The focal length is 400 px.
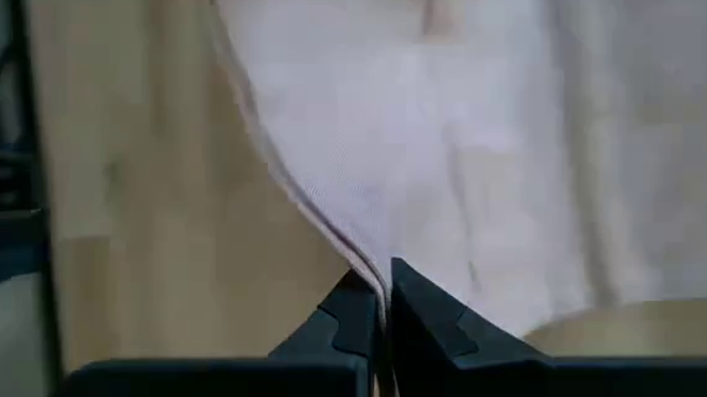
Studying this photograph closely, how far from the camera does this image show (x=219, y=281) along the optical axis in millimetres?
276

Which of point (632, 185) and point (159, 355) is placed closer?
point (632, 185)

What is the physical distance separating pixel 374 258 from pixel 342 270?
16.8cm

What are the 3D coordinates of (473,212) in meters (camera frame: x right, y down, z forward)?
(0.069, 0.008, 0.232)

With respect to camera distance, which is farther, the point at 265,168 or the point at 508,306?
the point at 265,168

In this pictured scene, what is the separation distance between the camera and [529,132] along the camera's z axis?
235 mm

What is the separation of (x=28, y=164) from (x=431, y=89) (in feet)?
0.944

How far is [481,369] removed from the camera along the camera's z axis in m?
0.053

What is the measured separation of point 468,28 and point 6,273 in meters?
0.376

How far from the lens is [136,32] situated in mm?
289

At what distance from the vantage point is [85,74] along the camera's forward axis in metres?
0.296

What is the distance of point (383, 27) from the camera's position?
9.55 inches

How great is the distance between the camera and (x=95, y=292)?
293mm

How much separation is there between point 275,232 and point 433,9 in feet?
0.556

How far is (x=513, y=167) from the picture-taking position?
0.772ft

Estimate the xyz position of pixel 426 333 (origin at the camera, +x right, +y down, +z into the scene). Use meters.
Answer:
(0.012, 0.023, 0.067)

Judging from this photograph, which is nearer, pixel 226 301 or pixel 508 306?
pixel 508 306

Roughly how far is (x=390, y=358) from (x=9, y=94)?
13.86 inches

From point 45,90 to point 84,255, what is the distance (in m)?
0.130

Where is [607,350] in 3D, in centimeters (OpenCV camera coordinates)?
(14.8, 8.9, 23.1)

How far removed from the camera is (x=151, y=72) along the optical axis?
0.939 ft
